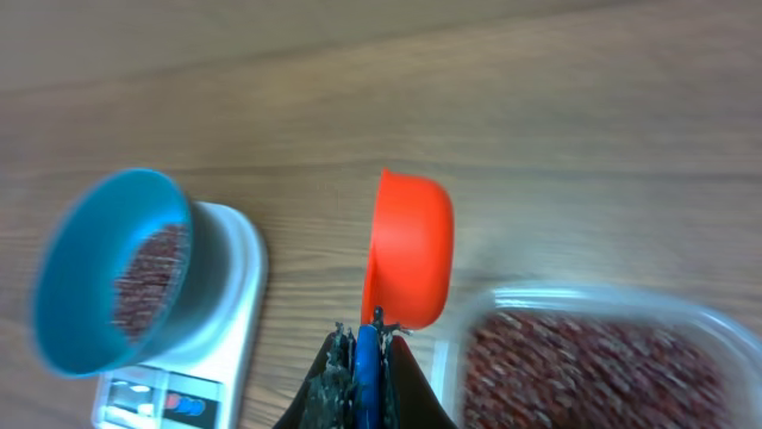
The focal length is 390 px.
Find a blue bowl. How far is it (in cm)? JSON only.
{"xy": [136, 201], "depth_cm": 36.1}
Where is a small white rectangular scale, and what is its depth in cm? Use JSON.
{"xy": [179, 392], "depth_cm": 33.8}
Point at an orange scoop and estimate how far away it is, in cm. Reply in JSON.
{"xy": [411, 236], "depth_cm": 13.0}
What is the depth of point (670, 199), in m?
0.272
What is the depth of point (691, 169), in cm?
27.4
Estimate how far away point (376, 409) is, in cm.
6.8
